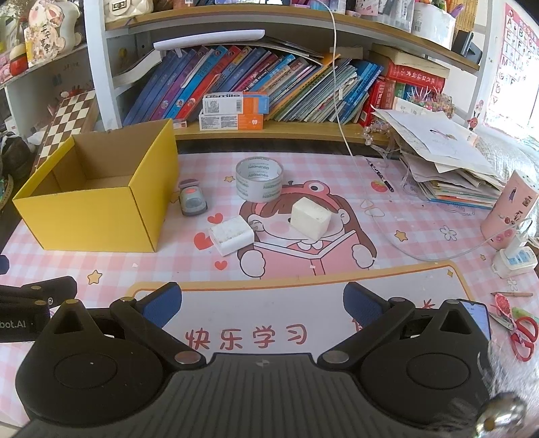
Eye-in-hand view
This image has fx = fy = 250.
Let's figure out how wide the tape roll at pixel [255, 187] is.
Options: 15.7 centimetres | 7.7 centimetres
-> 7.7 centimetres
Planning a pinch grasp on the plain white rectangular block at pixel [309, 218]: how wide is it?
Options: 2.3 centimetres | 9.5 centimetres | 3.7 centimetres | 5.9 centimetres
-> 5.9 centimetres
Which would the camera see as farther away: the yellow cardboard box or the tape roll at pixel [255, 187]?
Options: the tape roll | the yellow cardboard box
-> the tape roll
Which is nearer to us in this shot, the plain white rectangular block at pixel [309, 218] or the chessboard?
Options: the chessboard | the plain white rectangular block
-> the plain white rectangular block
